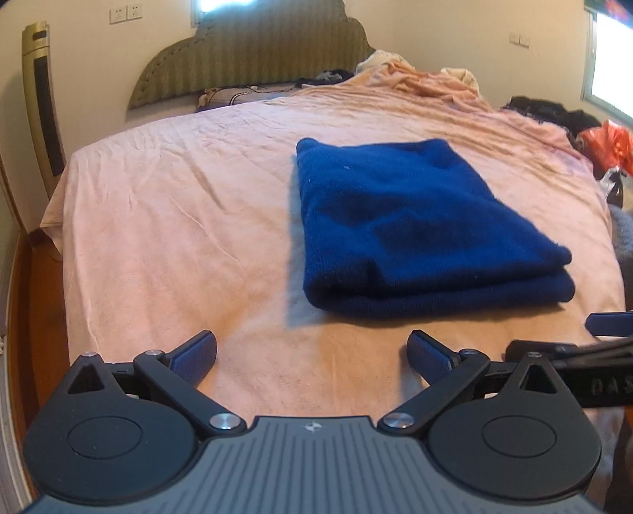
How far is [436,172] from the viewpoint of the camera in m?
0.27

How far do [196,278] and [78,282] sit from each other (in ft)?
0.31

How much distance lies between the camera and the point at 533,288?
16.3 centimetres

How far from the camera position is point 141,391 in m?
0.08

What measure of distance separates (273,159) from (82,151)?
18.42 inches

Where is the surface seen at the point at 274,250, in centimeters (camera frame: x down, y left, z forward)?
(-0.9, 2.5, 20.4)

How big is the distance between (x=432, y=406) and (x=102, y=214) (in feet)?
0.99

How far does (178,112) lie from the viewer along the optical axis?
130.5cm

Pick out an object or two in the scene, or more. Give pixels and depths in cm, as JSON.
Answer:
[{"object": "bed", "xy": [178, 222], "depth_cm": 22.9}]

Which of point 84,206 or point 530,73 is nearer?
point 84,206

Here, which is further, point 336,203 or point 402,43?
point 402,43

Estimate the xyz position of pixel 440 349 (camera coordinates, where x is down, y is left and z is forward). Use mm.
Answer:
(34, -51, 107)

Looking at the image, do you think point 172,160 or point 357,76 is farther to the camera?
point 357,76

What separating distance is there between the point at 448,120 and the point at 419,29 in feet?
6.86

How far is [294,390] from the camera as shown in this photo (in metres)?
0.12

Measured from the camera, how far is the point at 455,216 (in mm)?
194

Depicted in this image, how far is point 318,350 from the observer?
0.467ft

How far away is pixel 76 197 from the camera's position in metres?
0.26
